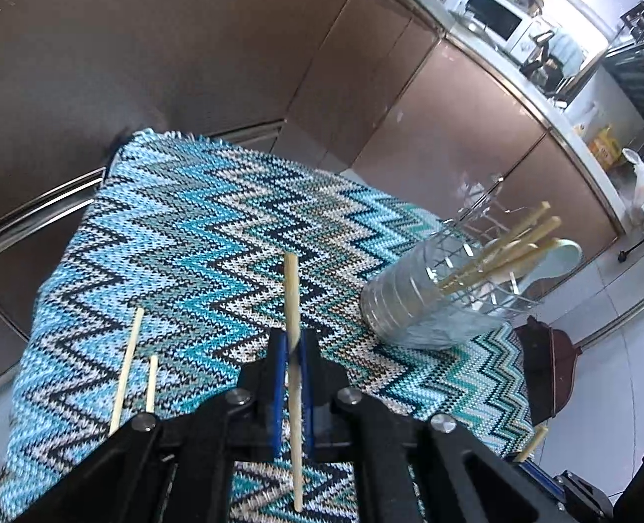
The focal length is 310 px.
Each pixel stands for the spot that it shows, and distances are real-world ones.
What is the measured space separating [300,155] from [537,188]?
30.45 inches

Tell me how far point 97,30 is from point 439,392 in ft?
1.567

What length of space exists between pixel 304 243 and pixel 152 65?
0.822ft

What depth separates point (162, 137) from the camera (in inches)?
11.47

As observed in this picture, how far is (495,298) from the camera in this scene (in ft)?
0.727

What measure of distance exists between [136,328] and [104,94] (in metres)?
0.228

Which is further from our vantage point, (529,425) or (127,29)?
(529,425)

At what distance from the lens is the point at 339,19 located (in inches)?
14.92

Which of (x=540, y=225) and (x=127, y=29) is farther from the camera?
(x=127, y=29)

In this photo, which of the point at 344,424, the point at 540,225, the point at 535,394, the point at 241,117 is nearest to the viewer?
the point at 344,424

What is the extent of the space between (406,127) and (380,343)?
2.980ft

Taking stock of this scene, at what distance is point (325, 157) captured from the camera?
2.913ft

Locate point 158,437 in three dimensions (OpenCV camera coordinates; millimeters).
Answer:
(-41, 46, 60)

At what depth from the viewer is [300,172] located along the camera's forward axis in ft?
1.200

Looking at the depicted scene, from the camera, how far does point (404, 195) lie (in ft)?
3.639

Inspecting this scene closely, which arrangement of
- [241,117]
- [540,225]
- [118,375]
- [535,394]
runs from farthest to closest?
[535,394], [241,117], [118,375], [540,225]

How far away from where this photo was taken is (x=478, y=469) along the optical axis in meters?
0.054

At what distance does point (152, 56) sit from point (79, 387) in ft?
0.994

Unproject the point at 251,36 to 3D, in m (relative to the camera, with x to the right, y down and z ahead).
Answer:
(-0.081, -0.281, 0.297)

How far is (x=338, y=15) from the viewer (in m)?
0.363

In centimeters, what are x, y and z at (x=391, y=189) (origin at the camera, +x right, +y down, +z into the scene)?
(27.0, -27.4, 112.8)

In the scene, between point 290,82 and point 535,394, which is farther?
point 535,394

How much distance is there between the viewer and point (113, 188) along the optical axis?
0.236 metres
